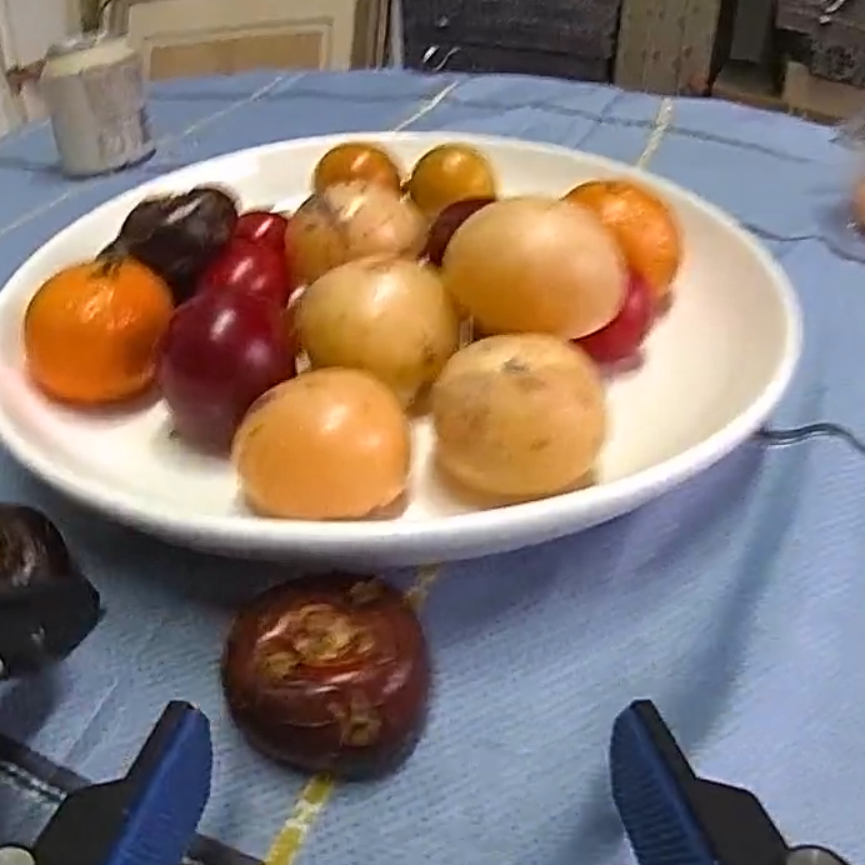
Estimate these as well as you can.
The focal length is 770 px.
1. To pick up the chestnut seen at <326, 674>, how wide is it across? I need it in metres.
Roughly 0.040 m.
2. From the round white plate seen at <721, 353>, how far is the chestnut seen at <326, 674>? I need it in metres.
They're about 0.157 m apart.
